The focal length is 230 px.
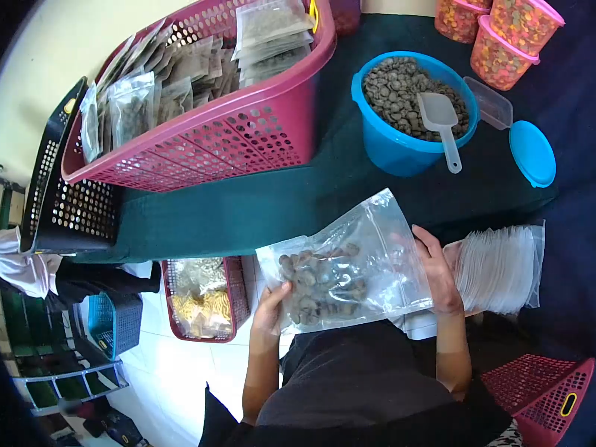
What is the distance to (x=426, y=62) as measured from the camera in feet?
0.957

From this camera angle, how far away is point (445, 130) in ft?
0.816

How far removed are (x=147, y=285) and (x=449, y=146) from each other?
189.0 cm

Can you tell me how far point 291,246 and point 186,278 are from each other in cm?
101.5

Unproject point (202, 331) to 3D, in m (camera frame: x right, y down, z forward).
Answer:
(-0.483, 0.529, 0.968)

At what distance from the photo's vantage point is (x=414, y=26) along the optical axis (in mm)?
510

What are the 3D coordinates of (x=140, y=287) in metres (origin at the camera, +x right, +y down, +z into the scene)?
(-1.228, 0.496, 1.414)

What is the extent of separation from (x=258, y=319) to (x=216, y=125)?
26.7 cm

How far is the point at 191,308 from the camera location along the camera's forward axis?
97.2 centimetres

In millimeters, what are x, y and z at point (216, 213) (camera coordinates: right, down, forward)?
(-194, -22, 519)

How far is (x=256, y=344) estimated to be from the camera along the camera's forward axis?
314 mm

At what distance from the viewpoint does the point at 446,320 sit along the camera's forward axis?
0.253 meters

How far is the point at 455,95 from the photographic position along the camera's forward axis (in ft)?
0.928

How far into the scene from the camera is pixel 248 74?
0.338 meters

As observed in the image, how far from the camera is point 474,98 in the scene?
249 mm
